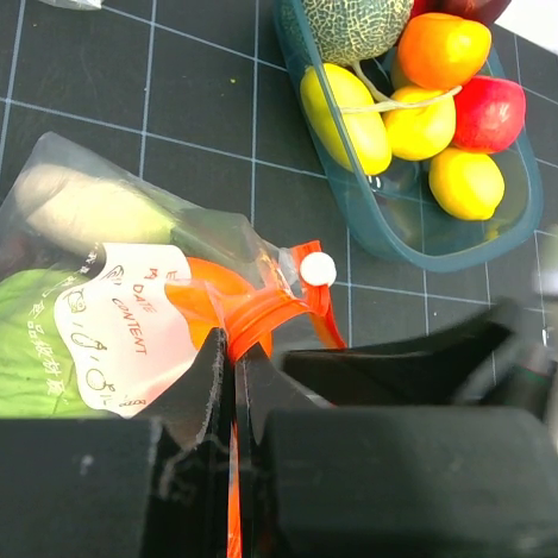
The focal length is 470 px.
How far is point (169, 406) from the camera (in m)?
0.088
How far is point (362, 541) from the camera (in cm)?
2.9
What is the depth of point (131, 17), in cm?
40.6
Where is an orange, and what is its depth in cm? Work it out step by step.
Pixel: (445, 48)
Endpoints: (400, 41), (482, 64)
Size in pixels = √((482 − 400)² + (64 − 41)²) = 85 px
Actual size ≈ 7.8 cm
Distance = focal length × actual size ÷ size in pixels = 470 × 7.8 ÷ 85 = 43.1 cm
